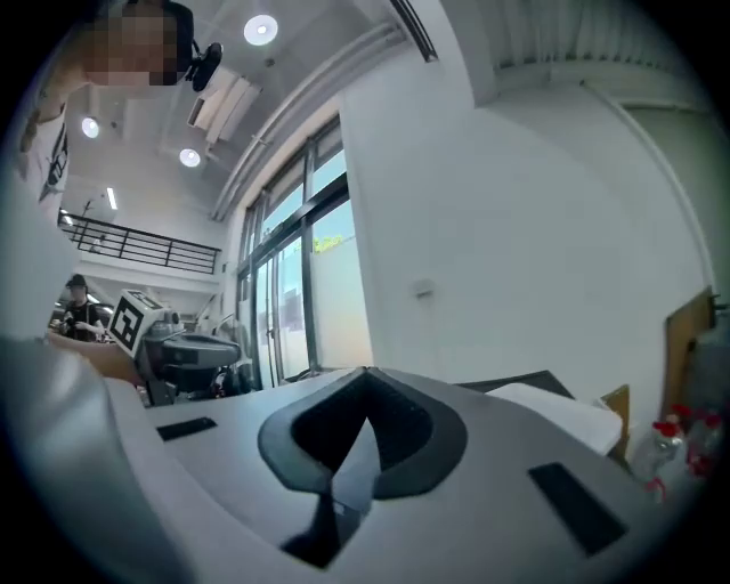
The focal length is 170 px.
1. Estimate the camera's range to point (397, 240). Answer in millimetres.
1026mm, roughly.
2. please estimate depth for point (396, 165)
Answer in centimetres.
108cm from the camera.
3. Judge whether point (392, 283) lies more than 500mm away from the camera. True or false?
true
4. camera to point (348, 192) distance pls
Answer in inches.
It's about 71in away.
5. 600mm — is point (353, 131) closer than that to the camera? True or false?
false
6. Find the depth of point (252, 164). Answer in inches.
126in.
